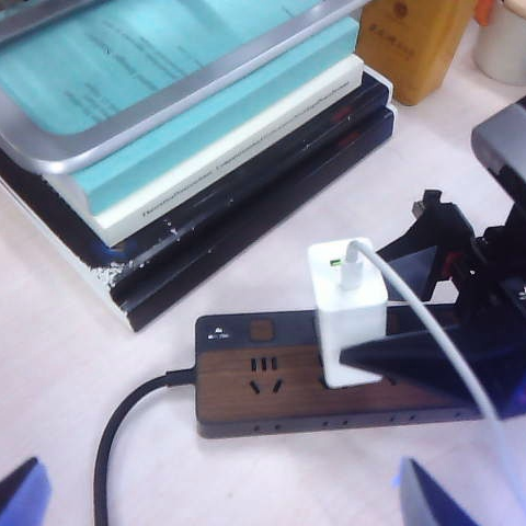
Tapping the black power strip at pixel (271, 378) on its right side as the camera sees it: will that move the black power strip at pixel (271, 378) away from the white charger at pixel (350, 310)? Return JSON.
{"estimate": "yes"}
From the camera's view, which of the two is not the leftmost: the white charger at pixel (350, 310) or the black power strip at pixel (271, 378)? Return JSON.
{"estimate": "the white charger"}
